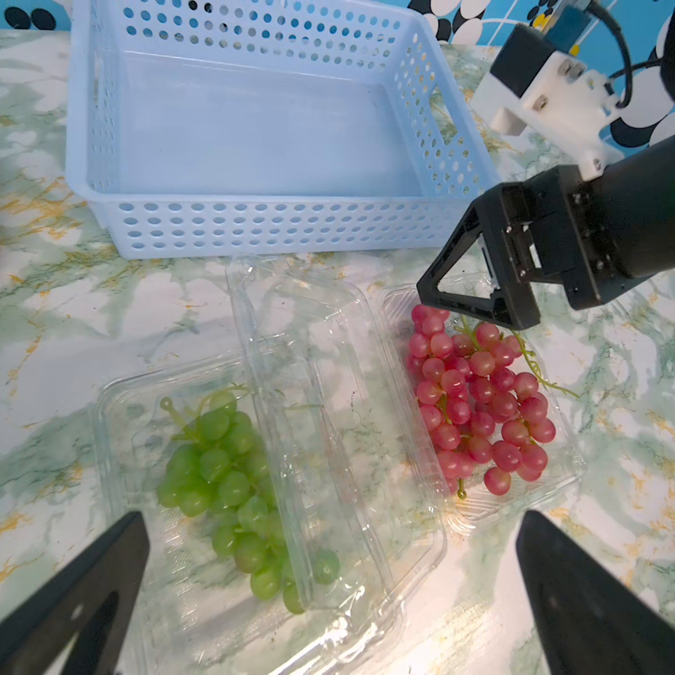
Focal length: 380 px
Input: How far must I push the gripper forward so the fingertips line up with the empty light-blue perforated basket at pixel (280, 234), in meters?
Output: Around 0.253 m to go.
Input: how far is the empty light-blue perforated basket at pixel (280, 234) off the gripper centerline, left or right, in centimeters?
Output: It's 3.7 cm left.
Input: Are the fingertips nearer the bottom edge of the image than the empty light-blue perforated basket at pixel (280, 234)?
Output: Yes.
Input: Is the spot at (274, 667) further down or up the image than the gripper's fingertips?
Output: In the image, the spot at (274, 667) appears further down.
